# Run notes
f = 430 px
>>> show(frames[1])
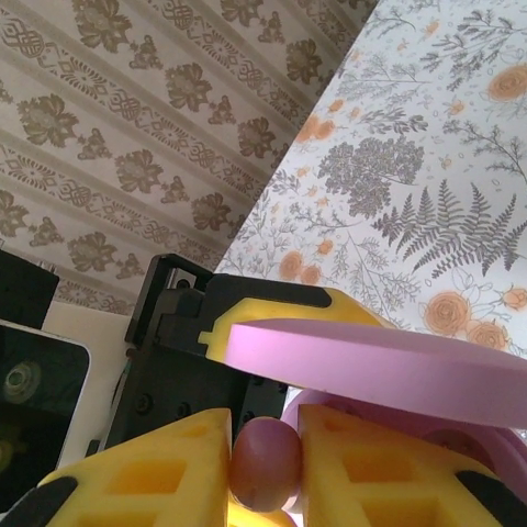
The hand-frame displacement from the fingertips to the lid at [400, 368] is 2 centimetres right, 3 centimetres up and 2 centimetres back.
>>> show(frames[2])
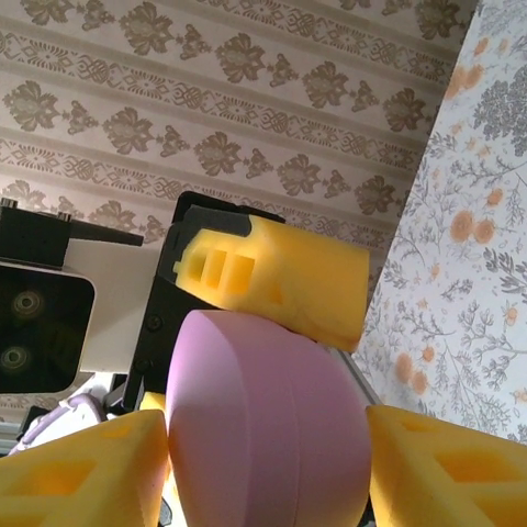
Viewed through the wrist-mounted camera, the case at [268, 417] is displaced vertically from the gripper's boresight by 2 centimetres up.
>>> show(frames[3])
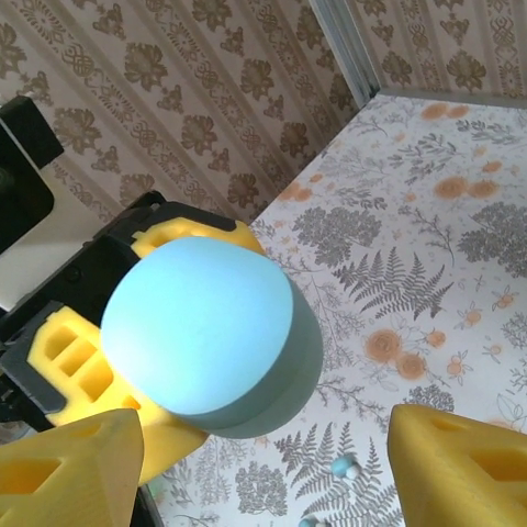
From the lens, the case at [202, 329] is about 9 centimetres away.
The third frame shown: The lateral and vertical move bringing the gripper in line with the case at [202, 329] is 1 centimetre left and 2 centimetres up.
